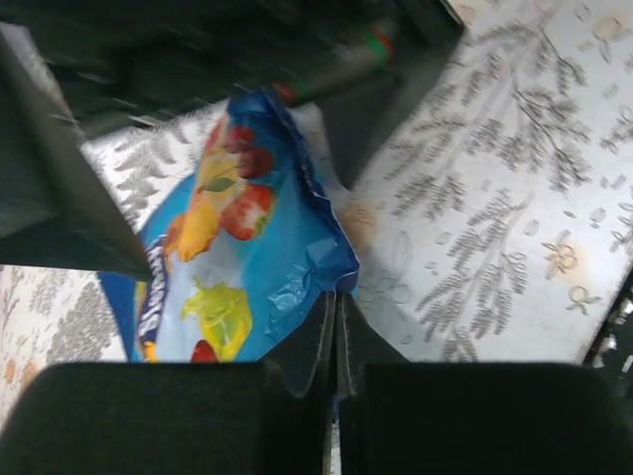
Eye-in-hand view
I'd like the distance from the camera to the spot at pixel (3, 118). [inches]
~4.1 in.

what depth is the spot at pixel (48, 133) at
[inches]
~4.4 in.

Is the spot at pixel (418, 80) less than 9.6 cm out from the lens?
No.

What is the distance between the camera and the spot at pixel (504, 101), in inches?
~7.2 in.

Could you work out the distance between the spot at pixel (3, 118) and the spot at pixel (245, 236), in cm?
~10.4 cm.

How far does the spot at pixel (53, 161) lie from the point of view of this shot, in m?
~0.107 m.

